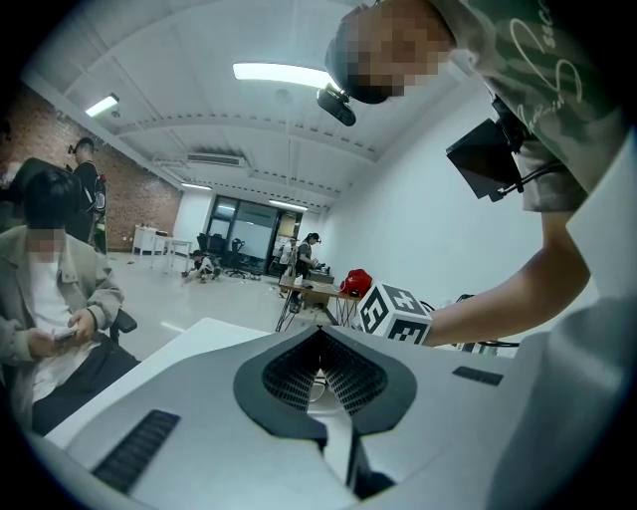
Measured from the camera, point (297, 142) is 88.8 inches away.
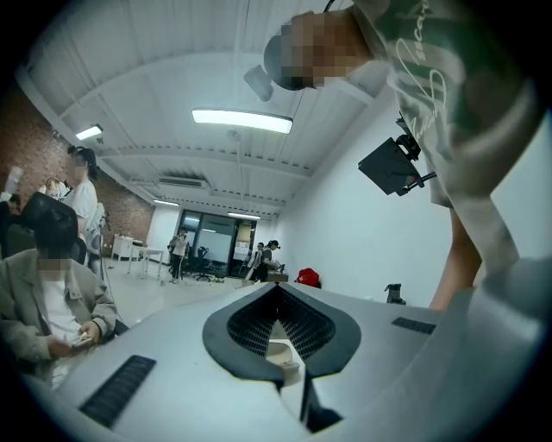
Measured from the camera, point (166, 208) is 149.0 inches away.
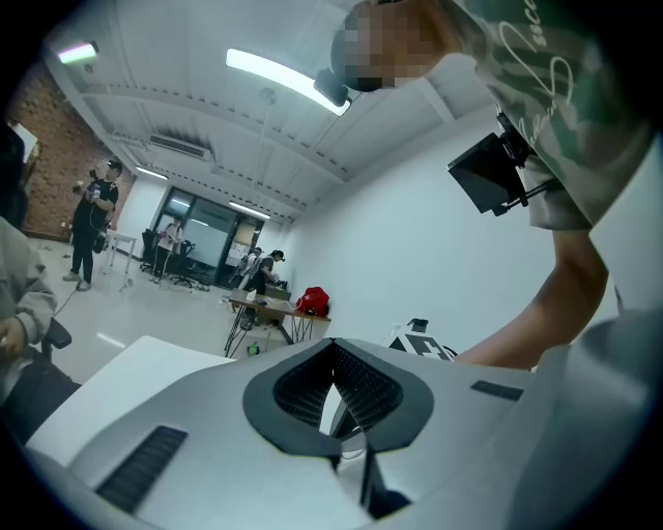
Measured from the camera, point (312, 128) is 62.4 inches away.
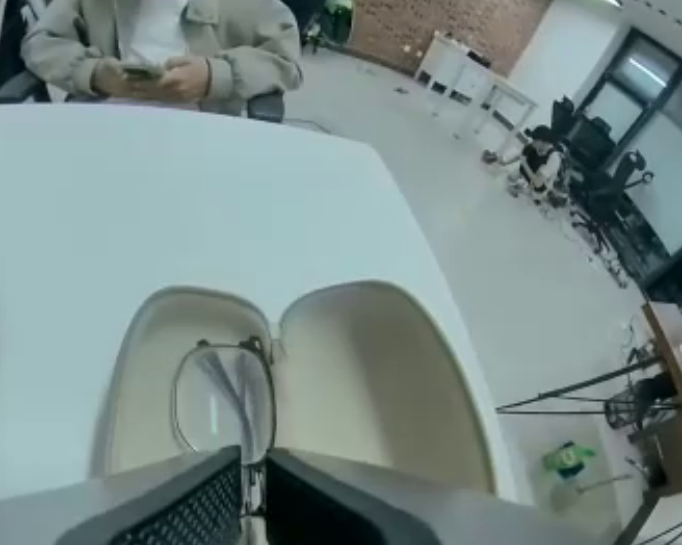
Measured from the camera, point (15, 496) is 2.7 inches away.
